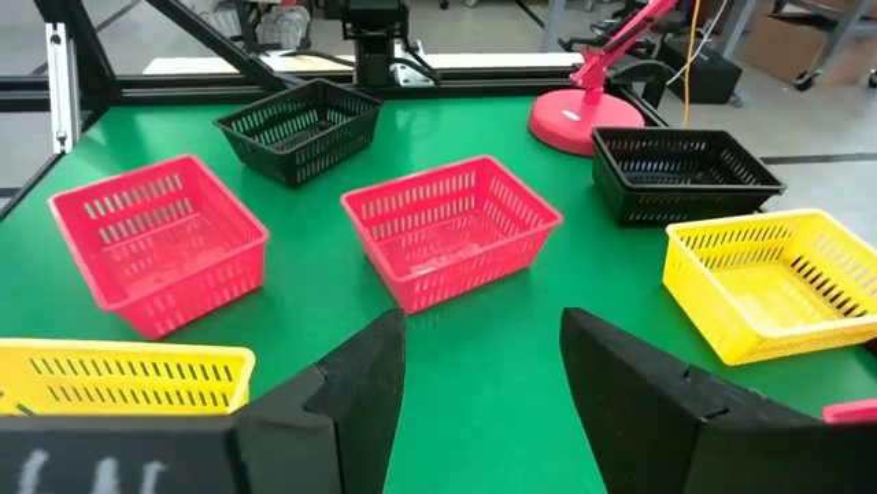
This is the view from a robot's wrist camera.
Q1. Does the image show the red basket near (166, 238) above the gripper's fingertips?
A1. yes

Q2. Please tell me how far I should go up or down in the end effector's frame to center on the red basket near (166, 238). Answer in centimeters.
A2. 7.3 cm down

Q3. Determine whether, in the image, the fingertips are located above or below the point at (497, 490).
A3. above

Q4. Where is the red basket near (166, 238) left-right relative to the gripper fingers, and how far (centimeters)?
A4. 25.5 cm to the left

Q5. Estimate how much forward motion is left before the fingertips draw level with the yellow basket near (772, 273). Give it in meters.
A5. 0.262 m

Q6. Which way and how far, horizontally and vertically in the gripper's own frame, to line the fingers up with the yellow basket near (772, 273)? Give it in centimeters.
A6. 28.5 cm to the right, 10.2 cm down

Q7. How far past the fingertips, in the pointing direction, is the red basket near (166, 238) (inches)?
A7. 10.9 in

